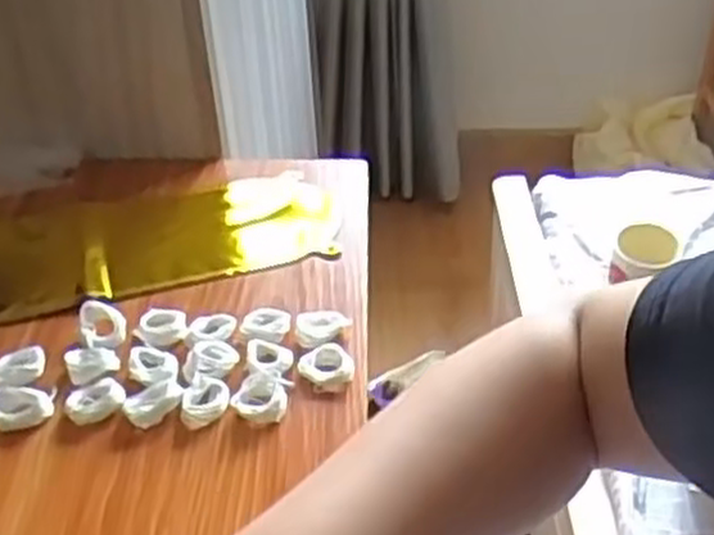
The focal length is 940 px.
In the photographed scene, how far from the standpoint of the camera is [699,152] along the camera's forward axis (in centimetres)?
198.2

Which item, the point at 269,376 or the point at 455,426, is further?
the point at 269,376

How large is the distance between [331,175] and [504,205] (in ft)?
2.189

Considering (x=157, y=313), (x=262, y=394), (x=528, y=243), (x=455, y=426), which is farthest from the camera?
(x=528, y=243)

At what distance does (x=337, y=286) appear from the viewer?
64.7 centimetres

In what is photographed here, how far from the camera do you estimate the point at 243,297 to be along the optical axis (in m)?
0.641

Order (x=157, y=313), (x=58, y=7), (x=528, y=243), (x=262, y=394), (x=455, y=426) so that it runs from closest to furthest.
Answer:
(x=455, y=426)
(x=262, y=394)
(x=157, y=313)
(x=58, y=7)
(x=528, y=243)

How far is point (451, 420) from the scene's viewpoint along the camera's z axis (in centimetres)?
41.9

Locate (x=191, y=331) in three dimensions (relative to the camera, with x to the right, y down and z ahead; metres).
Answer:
(-0.098, 0.040, 0.580)

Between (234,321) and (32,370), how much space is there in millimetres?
117

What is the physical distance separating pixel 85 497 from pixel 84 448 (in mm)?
33

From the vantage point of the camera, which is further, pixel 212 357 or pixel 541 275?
pixel 541 275

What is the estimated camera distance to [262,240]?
27.03 inches

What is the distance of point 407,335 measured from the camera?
6.355 ft

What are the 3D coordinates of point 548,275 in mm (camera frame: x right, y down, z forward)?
(282, 11, 1365)

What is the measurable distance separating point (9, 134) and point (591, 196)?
2.657 ft

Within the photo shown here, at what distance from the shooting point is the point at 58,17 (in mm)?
732

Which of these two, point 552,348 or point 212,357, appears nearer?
point 552,348

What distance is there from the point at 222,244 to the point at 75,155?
0.164 meters

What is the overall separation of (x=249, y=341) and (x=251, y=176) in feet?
0.710

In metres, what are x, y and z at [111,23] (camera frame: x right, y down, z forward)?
(-0.178, -0.177, 0.738)

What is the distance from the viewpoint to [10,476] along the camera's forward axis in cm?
50.1

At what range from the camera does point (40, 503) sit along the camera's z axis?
1.595ft
